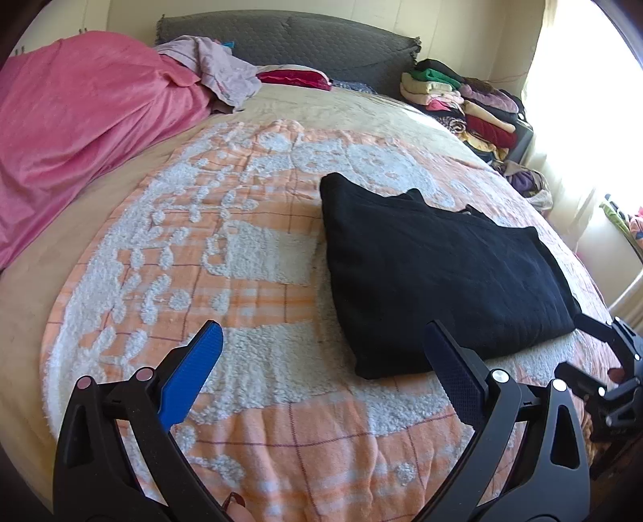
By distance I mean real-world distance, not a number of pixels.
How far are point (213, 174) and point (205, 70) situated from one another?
0.50 meters

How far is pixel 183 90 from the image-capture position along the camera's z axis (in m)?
0.43

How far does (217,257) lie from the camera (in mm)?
217

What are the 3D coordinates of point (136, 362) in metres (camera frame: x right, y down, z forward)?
(-0.134, 0.077, 0.131)

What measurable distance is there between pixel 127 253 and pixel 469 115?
1974 mm

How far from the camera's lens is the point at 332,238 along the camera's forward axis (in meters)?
0.22

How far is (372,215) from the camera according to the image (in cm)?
25.9

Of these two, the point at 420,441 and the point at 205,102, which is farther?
the point at 205,102

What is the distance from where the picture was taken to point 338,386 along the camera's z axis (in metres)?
0.15

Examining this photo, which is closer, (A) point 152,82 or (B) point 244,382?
(B) point 244,382

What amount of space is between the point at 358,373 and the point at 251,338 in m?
0.08

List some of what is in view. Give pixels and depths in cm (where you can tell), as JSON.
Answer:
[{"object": "pink blanket", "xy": [80, 120]}, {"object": "orange-and-white bedspread", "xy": [249, 257], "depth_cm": 22.5}]

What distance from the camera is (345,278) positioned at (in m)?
0.19

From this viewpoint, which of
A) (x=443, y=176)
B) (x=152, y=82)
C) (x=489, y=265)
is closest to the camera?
(x=489, y=265)

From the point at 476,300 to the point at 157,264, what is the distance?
29.9 cm

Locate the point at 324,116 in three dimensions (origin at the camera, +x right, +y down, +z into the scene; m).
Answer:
(0.013, -0.443, 0.697)

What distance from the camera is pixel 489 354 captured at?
169 mm

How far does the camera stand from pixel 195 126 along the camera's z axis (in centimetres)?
49.9
